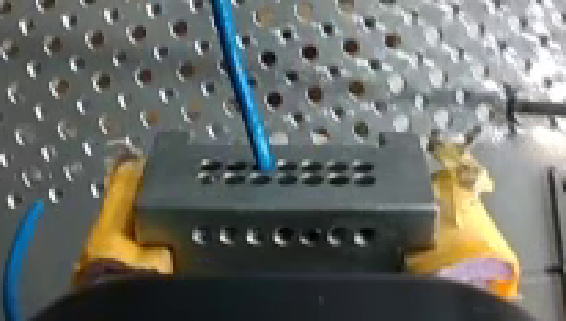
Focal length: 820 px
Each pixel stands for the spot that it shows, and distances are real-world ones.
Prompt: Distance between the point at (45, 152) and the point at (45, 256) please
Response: ~2.0 inches

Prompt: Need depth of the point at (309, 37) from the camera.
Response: ~15.3 inches

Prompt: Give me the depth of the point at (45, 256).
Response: ~15.7 inches

